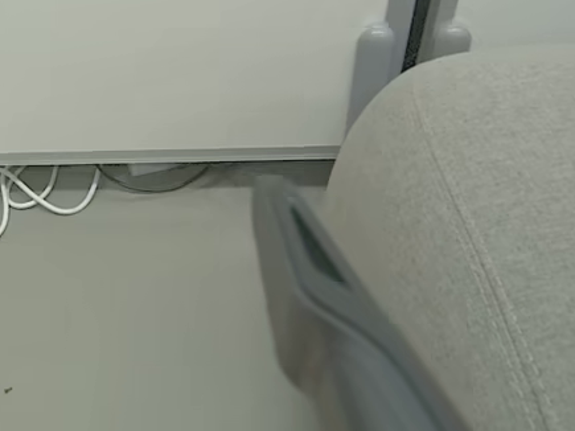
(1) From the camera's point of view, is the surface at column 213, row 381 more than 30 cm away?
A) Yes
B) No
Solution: A
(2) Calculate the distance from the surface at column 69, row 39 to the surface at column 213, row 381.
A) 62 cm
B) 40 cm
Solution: B
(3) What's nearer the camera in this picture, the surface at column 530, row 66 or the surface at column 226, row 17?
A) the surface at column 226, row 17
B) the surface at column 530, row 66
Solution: B
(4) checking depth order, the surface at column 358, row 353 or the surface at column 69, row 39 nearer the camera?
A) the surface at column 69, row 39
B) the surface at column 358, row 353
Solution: B
